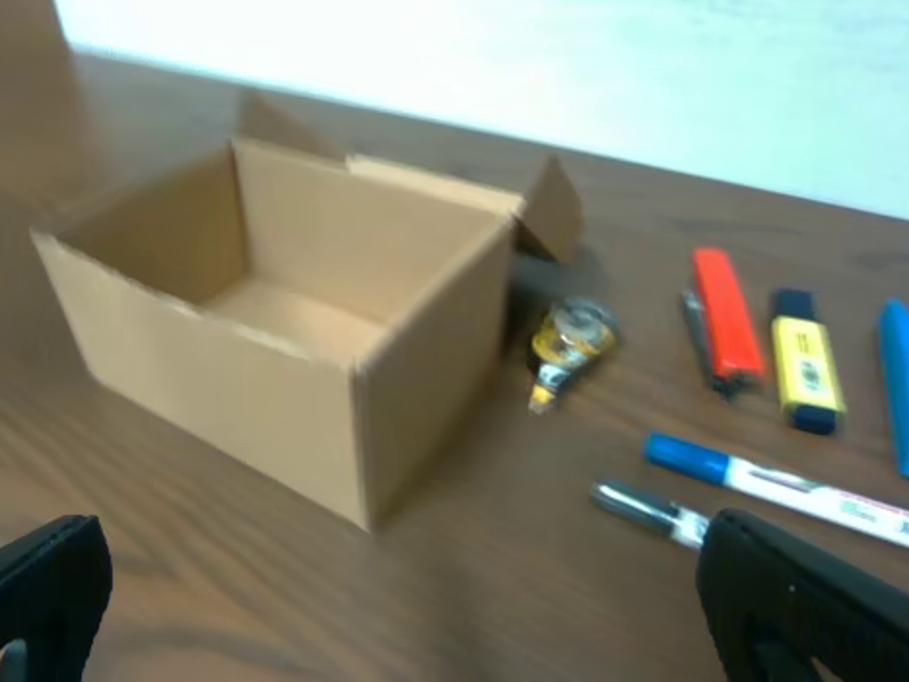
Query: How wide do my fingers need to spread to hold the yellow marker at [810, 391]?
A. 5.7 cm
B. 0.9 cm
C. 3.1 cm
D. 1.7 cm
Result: C
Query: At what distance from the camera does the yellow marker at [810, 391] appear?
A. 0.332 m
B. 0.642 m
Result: A
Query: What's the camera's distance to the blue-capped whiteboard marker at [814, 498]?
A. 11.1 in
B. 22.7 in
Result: A
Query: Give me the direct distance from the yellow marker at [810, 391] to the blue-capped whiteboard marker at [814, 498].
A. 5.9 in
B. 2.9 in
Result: B
